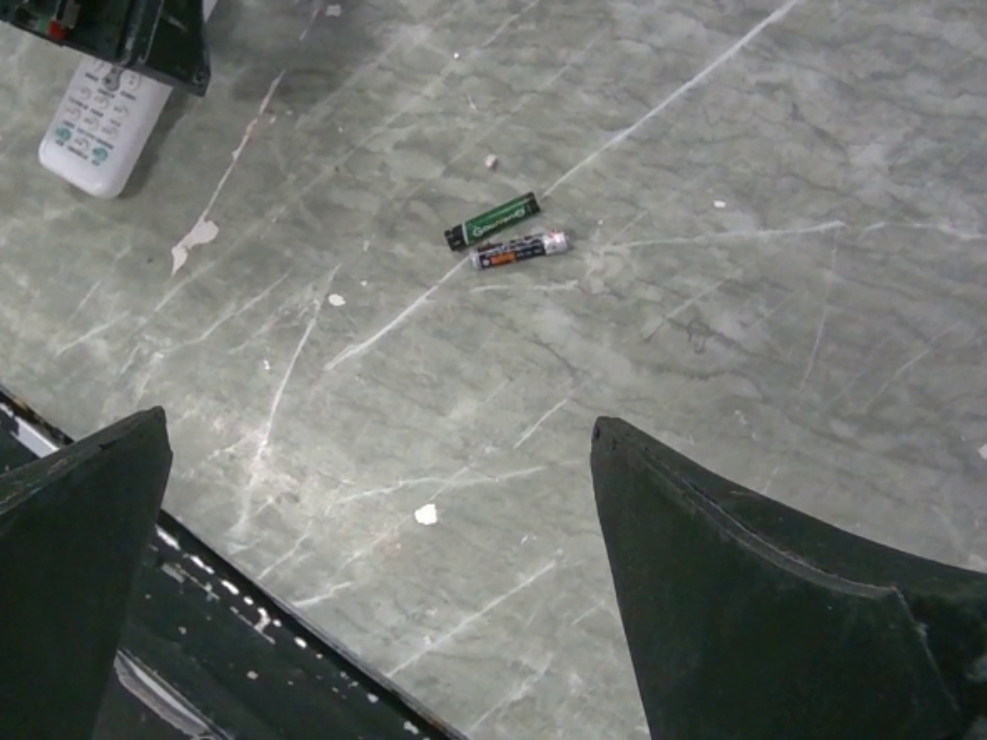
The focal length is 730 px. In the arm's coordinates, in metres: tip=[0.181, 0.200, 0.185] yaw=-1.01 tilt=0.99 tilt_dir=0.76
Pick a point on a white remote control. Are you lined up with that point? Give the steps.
White remote control: pixel (107, 114)
Spot straight below the gripper: (510, 417)
Error right in the picture: about -0.193 m
Error up in the picture: about 0.148 m
Picture right, in the arm's axes = (cos(yaw), sin(yaw)) = (cos(-1.01), sin(-1.01)) = (0.532, -0.847)
Picture up, in the arm's axes = (-sin(yaw), cos(yaw)) = (0.847, 0.532)
Move = error right * picture right + error up * picture up = -0.193 * (0.532, -0.847) + 0.148 * (0.847, 0.532) = (0.023, 0.242) m
New position = tip + move = (0.181, 0.200) + (0.023, 0.242) = (0.204, 0.442) m
Length of the move = sqrt(0.023^2 + 0.242^2) = 0.243 m
Lined up (within 0.02 m)? 0.243 >= 0.02, so no
